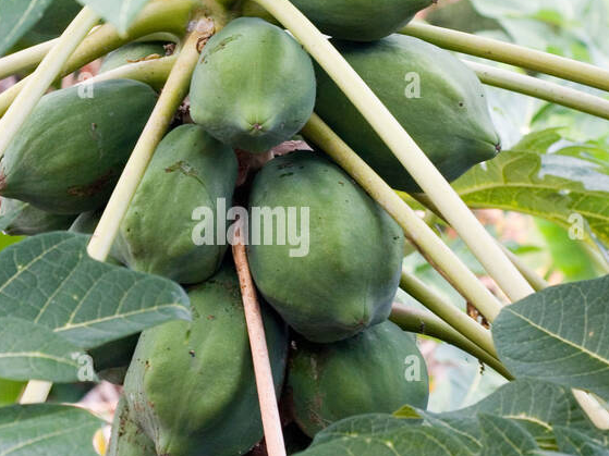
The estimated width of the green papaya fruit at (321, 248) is 0.12 metres.
